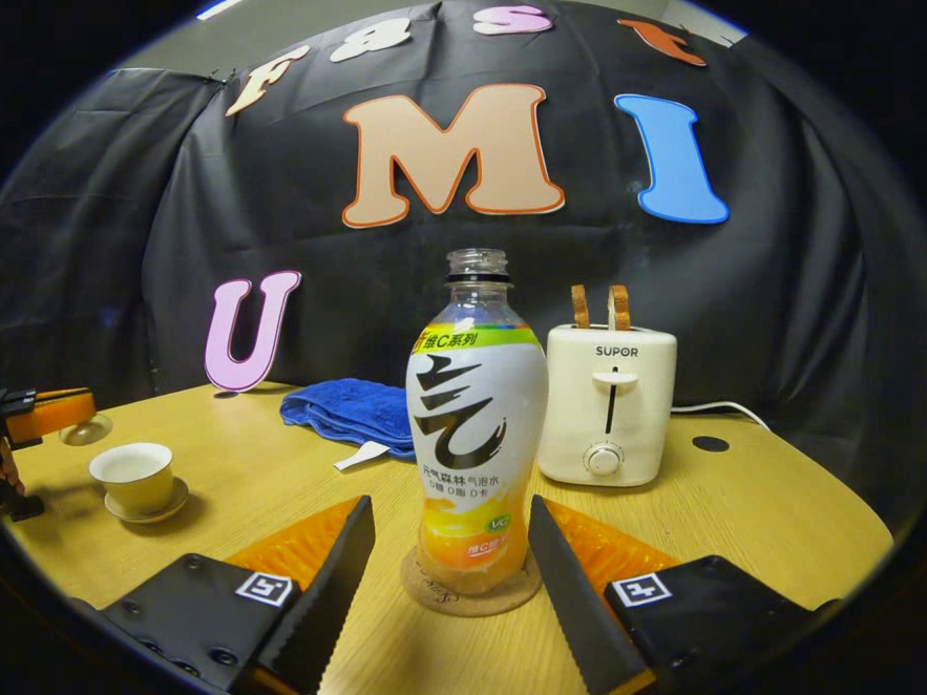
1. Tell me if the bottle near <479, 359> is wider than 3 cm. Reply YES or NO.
YES.
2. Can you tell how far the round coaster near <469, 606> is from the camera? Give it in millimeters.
Approximately 148 mm.
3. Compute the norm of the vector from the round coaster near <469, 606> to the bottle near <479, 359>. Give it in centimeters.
About 16.7 cm.
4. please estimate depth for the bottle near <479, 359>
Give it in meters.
Roughly 0.121 m from the viewpoint.
